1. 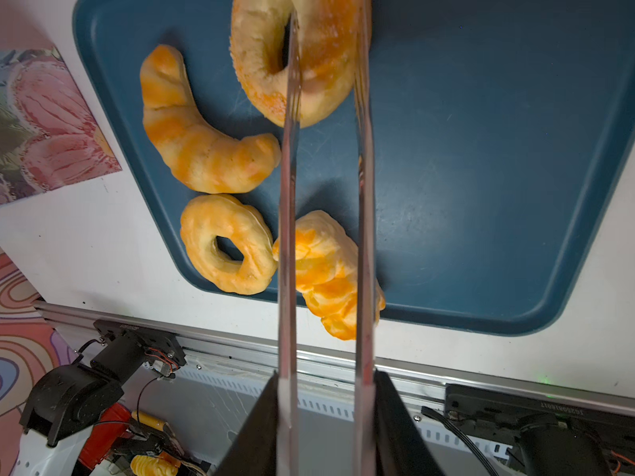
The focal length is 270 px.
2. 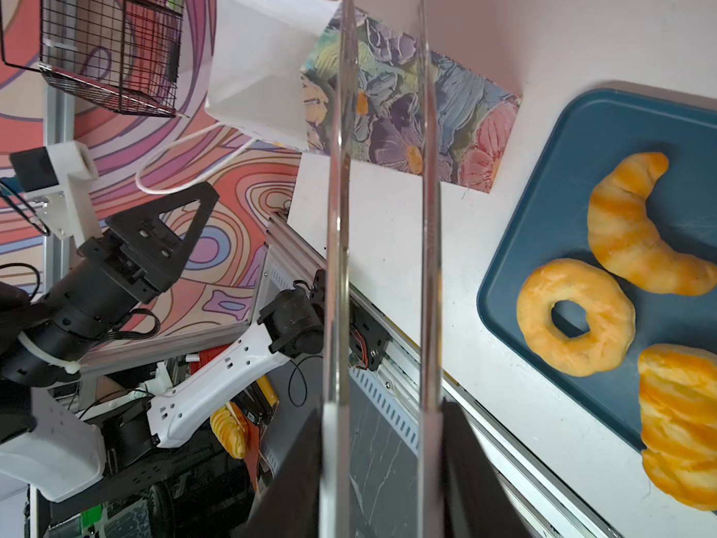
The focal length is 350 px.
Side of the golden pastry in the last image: right.
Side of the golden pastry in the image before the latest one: left.
